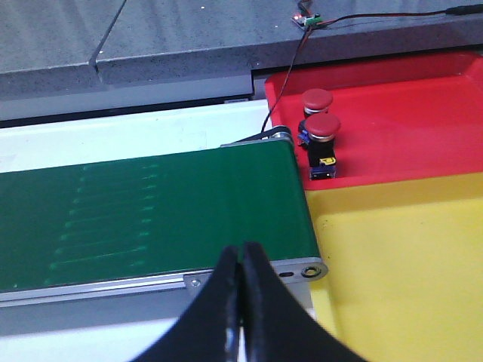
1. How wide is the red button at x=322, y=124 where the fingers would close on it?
It's about 1.5 in across.
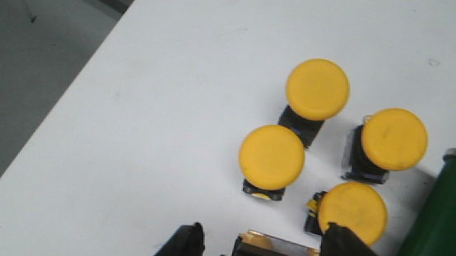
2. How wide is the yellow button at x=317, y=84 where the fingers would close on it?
It's about 1.5 in across.
